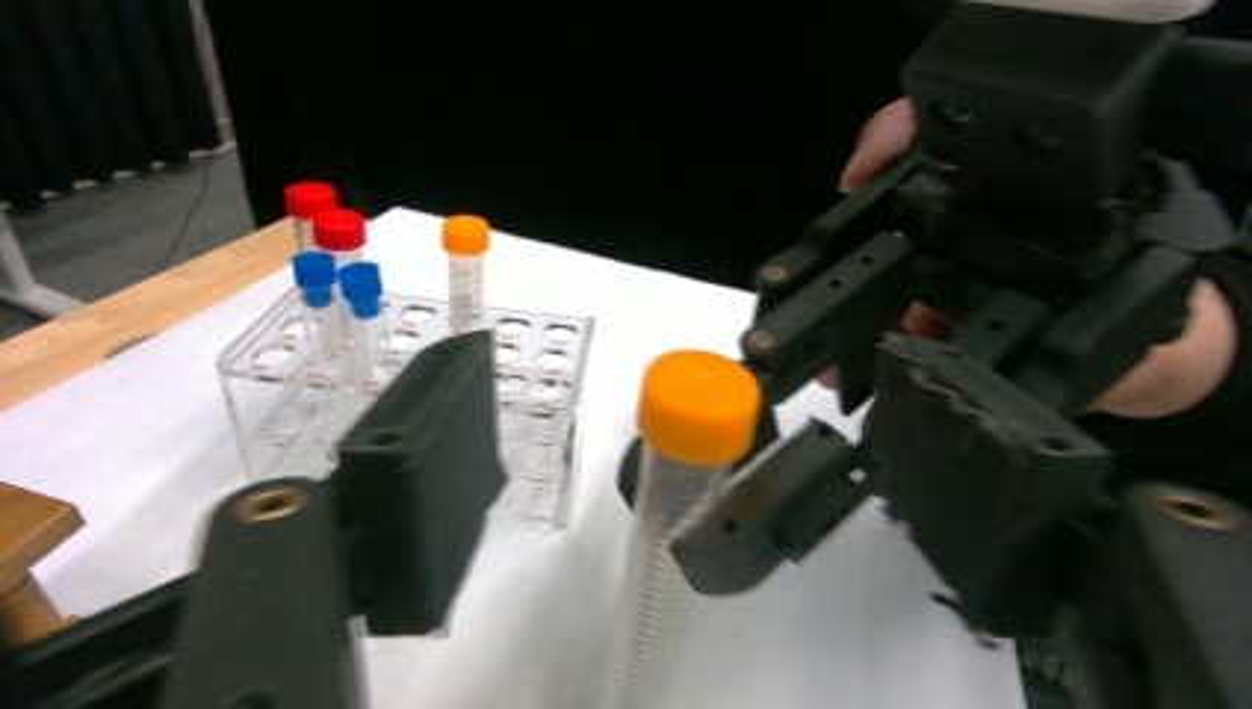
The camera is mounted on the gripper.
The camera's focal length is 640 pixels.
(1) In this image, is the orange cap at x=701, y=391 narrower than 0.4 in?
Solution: No.
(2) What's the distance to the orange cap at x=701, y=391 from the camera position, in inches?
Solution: 4.4 in, roughly.
